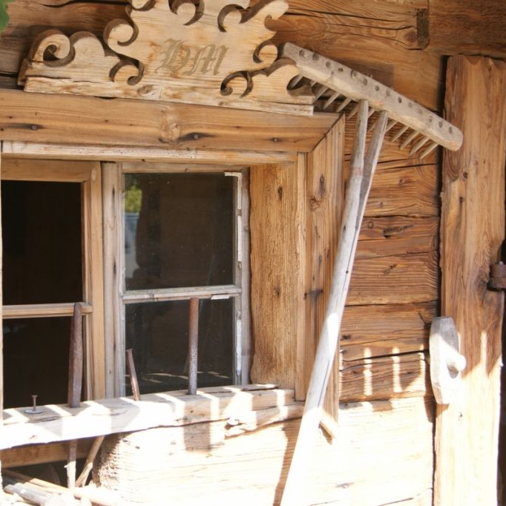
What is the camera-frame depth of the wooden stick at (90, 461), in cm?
256.8
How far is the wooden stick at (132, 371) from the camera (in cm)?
255.3
